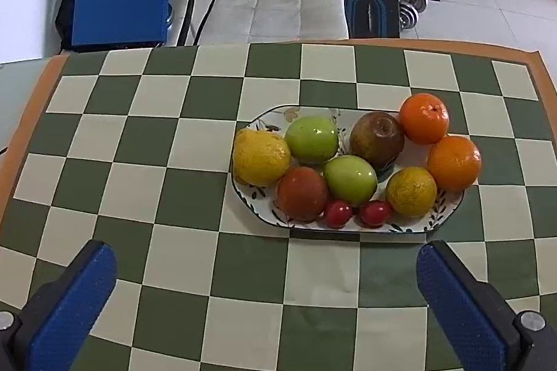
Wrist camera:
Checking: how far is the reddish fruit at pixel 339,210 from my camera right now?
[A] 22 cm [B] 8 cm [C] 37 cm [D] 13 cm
[C] 37 cm

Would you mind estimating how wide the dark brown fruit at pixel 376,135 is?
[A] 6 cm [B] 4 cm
[A] 6 cm

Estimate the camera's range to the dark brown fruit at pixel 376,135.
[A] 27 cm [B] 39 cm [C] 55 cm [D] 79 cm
[B] 39 cm

